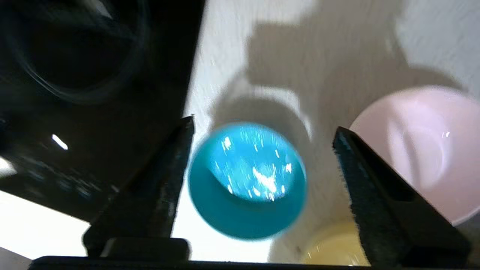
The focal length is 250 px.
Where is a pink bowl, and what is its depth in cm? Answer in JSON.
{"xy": [420, 150], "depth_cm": 24.0}
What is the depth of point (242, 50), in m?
0.257
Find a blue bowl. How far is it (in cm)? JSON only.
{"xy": [247, 184], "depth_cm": 27.2}
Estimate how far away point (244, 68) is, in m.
0.261
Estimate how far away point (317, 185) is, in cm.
26.7
